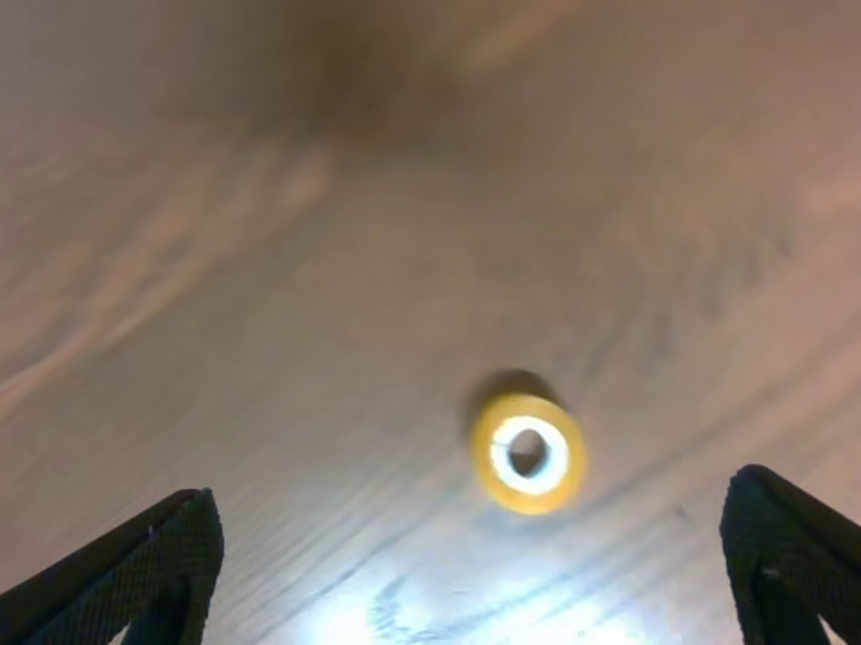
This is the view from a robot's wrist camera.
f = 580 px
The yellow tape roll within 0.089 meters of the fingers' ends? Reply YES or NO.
NO.

